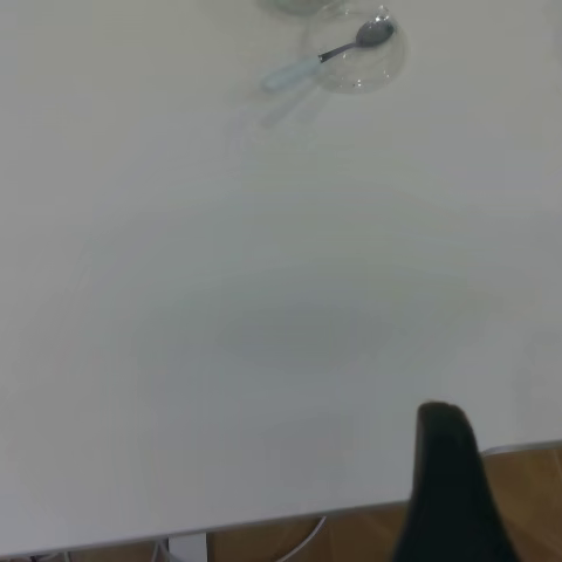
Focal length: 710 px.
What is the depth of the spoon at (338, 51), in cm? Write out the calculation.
Real size ≈ 12.6 cm
Edge pixels: (268, 90), (391, 23)
Size in pixels = √((391 − 268)² + (90 − 23)²) = 140 px
Depth = focal length × real size ÷ size in pixels = 710 × 12.6 ÷ 140 = 63.9 cm
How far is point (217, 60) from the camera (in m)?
0.61
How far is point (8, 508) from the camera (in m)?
0.46
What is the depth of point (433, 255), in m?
0.53
